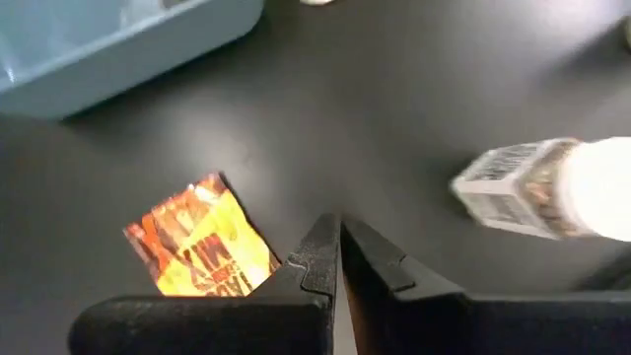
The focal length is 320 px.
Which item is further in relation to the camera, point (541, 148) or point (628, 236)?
point (541, 148)

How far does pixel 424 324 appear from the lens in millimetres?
46

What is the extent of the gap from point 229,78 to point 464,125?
0.588 ft

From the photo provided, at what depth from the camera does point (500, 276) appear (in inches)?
9.36

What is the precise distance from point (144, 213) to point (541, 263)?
0.295 m

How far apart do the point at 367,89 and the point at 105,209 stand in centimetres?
20.7

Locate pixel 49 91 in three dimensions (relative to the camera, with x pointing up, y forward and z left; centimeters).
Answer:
(4.1, 15.3, 12.8)

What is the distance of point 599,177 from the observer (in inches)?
5.59

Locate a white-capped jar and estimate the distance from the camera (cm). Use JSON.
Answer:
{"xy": [552, 187], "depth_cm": 15.0}

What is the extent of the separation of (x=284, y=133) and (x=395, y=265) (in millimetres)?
176

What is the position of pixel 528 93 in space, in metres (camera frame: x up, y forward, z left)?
(0.064, 0.246, -0.166)

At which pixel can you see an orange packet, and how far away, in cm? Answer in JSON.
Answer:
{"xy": [202, 246], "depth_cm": 21.2}

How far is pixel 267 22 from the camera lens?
23.7 centimetres

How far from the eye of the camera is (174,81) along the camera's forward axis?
0.758 feet

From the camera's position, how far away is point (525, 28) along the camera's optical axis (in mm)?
249

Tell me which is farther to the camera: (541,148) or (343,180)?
(343,180)

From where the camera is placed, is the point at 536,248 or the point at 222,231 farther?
the point at 536,248

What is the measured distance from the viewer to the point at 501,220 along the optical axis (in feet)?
0.660

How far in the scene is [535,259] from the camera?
239 millimetres
